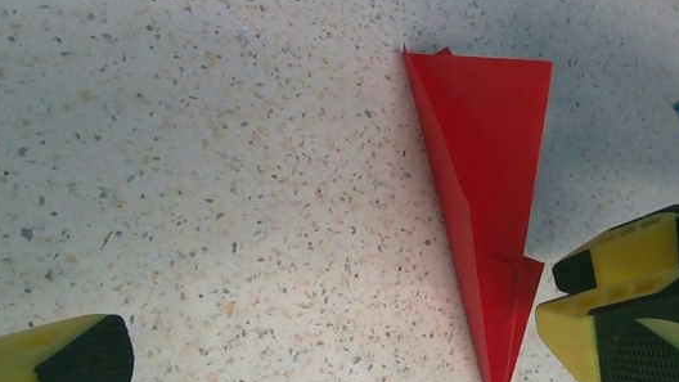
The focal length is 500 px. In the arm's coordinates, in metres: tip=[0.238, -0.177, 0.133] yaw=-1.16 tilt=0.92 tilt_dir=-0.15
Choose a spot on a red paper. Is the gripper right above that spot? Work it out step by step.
Red paper: at (482, 107)
Spot straight below the gripper: (187, 317)
Offset right in the picture ~ 0.149 m
Offset up in the picture ~ 0.113 m
Picture right, in the arm's axes = (cos(yaw), sin(yaw)) = (cos(-1.16), sin(-1.16)) = (0.399, -0.917)
Picture up, in the arm's axes = (-sin(yaw), cos(yaw)) = (0.917, 0.399)
Move = offset right * picture right + offset up * picture up = 0.149 * (0.399, -0.917) + 0.113 * (0.917, 0.399) = (0.163, -0.092) m
Target = tip + move = (0.238, -0.177) + (0.163, -0.092) = (0.401, -0.269) m
Distance to move = sqrt(0.163**2 + (-0.092)**2) = 0.187 m
Lined up (within 0.02 m)? 0.187 >= 0.02, so no
